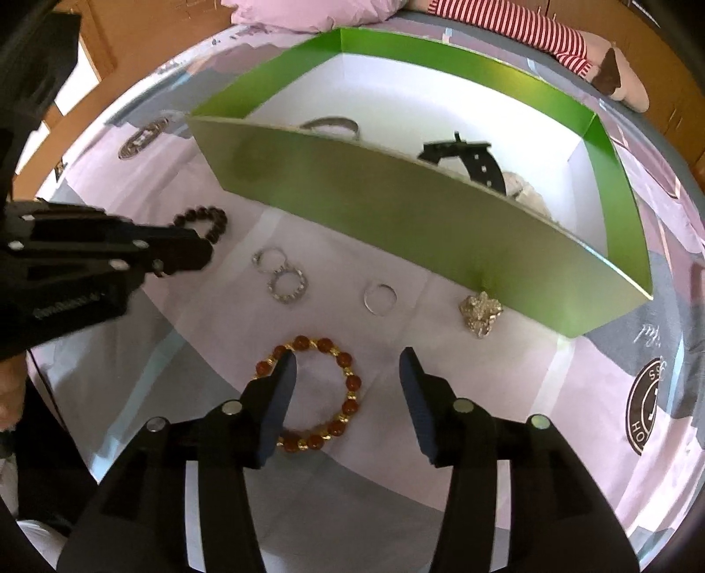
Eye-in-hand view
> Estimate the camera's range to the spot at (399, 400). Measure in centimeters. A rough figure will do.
The spot at (399, 400) sits about 13 centimeters away.
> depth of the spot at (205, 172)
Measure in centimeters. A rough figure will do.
The camera is 19 centimeters from the spot at (205, 172).
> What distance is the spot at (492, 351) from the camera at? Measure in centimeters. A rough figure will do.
About 13 centimeters from the camera.
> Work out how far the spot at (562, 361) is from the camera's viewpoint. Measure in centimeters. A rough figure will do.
Somewhere near 12 centimeters.
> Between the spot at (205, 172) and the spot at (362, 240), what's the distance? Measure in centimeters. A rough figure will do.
Best guess: 15 centimeters.
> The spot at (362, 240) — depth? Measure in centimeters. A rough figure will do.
I'd estimate 16 centimeters.
